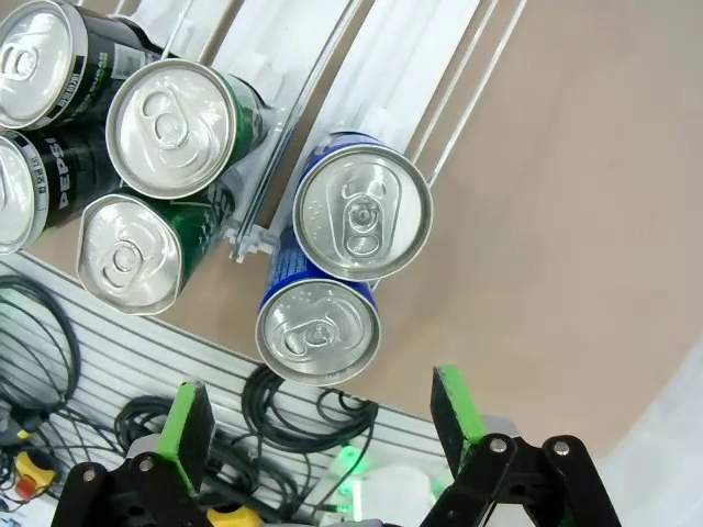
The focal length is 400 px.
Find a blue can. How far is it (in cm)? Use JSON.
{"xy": [320, 331], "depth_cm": 16.0}
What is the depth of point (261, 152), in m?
0.256
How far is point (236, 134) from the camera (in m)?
0.128
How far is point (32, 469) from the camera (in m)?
0.501
